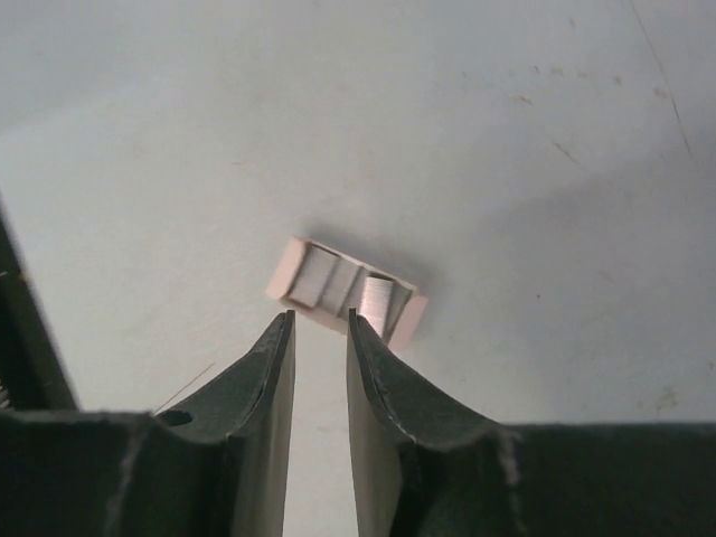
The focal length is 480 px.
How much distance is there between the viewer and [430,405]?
8.0cm

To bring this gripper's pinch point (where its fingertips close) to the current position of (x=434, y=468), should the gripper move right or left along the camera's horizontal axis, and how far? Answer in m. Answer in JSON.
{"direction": "right", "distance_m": 0.019}

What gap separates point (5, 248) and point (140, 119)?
10.0cm

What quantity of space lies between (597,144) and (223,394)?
20.5 cm

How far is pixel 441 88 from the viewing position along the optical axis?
22.0cm

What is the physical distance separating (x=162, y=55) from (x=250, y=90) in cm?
4.5

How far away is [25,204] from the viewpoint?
0.225 m

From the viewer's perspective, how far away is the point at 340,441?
0.232 m

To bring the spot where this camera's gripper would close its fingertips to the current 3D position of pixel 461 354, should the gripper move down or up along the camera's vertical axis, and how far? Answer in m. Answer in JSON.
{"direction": "down", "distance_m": 0.023}

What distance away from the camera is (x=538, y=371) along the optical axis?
0.750 feet

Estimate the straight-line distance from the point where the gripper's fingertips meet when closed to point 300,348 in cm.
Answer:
8.4

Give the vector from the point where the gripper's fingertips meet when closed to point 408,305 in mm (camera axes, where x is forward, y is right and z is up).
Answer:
(66, 34, 0)

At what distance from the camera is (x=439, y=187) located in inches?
8.77

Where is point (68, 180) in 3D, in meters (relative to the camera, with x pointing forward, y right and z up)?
(0.224, -0.141, 0.043)

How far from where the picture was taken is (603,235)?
22.4 cm

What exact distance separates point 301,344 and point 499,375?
0.093 metres

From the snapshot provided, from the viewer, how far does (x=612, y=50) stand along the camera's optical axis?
0.218 m

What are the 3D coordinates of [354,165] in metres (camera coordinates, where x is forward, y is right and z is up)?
(0.222, -0.002, 0.047)

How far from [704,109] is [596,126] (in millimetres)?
46

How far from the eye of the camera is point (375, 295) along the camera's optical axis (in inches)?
8.71

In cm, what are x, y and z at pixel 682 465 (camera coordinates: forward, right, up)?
(3.3, 2.2, -1.3)

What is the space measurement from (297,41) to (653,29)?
0.157m
